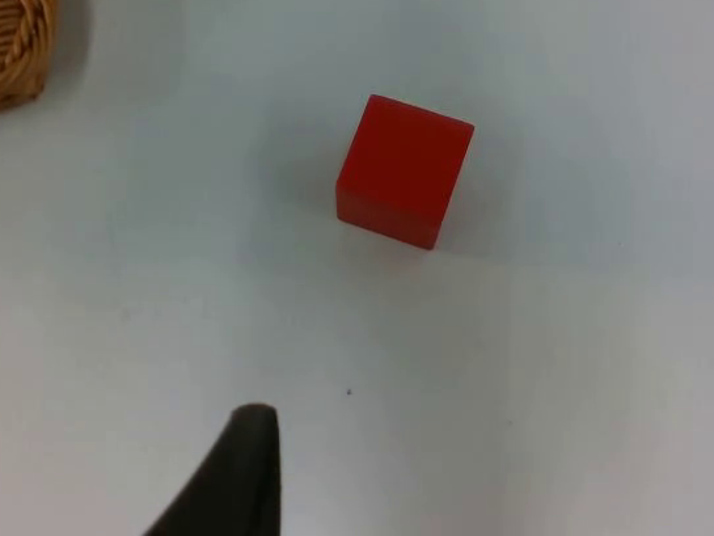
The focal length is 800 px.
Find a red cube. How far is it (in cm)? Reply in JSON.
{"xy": [406, 169], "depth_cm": 34.4}
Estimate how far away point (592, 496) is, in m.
0.347
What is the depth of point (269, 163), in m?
0.400
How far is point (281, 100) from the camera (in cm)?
41.1
